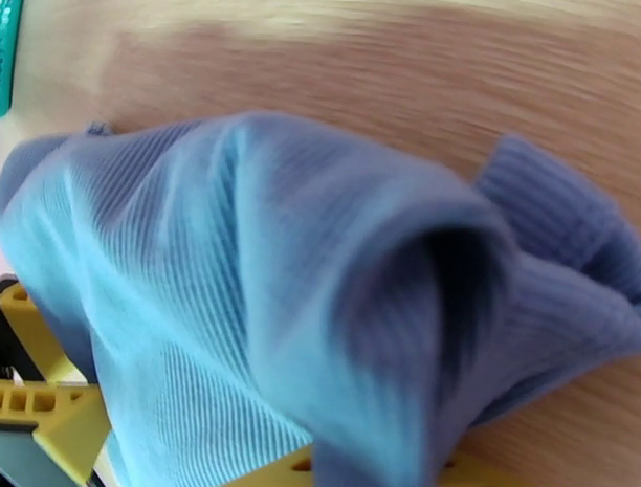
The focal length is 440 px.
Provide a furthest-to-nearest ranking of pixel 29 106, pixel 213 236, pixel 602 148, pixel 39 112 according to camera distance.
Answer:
pixel 29 106, pixel 39 112, pixel 213 236, pixel 602 148

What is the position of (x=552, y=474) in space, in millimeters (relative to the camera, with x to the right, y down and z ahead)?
(46, 49, 72)

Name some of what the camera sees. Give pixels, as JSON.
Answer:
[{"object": "fabric", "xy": [280, 329]}]

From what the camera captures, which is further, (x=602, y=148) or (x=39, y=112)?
(x=39, y=112)

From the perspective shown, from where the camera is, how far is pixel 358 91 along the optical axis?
3.31 inches

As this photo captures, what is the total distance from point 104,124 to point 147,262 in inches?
4.22

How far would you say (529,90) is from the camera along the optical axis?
0.204ft

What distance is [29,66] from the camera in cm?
27.9

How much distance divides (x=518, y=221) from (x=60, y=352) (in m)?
0.214

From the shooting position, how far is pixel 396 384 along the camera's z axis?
0.182 feet

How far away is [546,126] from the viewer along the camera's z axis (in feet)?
0.203

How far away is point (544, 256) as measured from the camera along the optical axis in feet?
0.205

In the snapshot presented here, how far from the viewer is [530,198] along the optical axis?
6.3 centimetres

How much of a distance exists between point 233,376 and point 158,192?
4.4 cm

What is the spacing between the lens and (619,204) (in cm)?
5.6

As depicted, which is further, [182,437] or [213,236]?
[182,437]

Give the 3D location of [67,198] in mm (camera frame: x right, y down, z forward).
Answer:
(-75, -13, 112)

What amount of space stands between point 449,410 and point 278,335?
0.028m
